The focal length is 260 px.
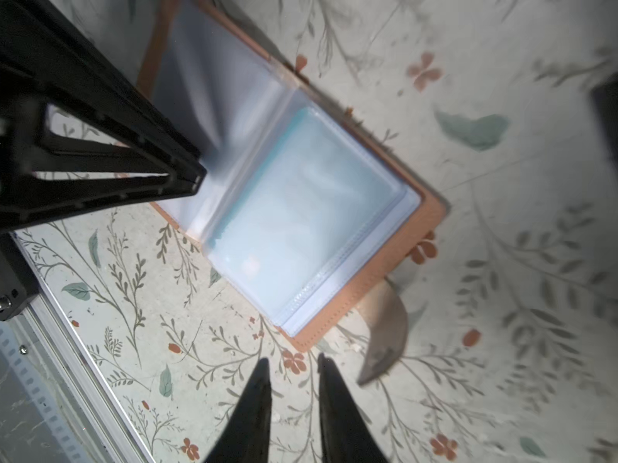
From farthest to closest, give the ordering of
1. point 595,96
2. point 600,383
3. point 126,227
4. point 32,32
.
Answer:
point 126,227 > point 600,383 > point 595,96 > point 32,32

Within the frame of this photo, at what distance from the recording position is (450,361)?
131mm

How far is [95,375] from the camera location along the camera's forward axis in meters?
0.222

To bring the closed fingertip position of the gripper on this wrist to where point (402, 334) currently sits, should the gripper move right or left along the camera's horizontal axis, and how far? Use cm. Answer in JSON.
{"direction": "right", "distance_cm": 4.8}

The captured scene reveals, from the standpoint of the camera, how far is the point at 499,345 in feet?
0.404

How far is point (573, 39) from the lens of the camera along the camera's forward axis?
0.304ft

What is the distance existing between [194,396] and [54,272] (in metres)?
0.151

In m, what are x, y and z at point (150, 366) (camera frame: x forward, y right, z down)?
(0.197, -0.123, 0.097)

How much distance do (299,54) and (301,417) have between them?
0.191m

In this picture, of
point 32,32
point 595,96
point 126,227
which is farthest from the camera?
point 126,227

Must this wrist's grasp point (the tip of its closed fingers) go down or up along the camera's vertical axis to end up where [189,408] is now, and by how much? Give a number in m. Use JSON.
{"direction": "down", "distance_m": 0.076}

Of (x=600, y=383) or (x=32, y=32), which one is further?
(x=600, y=383)

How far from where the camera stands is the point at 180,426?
20.3 centimetres

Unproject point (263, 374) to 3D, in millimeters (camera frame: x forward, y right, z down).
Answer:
(84, -15, 43)

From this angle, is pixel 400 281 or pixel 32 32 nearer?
pixel 32 32

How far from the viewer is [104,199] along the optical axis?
0.102 meters

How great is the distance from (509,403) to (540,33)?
0.146 meters

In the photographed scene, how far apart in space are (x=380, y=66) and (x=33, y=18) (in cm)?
11.6

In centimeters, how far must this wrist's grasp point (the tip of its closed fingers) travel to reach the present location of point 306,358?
6.2

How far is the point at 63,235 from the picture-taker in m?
0.192

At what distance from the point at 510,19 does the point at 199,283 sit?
188mm

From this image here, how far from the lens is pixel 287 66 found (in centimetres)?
11.9

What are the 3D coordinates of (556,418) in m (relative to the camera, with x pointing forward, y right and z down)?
(0.124, 0.112, 0.079)

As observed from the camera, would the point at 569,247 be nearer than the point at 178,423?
Yes

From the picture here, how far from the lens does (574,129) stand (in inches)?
3.87

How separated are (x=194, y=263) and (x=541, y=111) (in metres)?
0.182

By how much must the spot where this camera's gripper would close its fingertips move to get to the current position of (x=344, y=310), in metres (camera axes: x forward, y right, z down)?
(0.038, 0.021, -0.012)
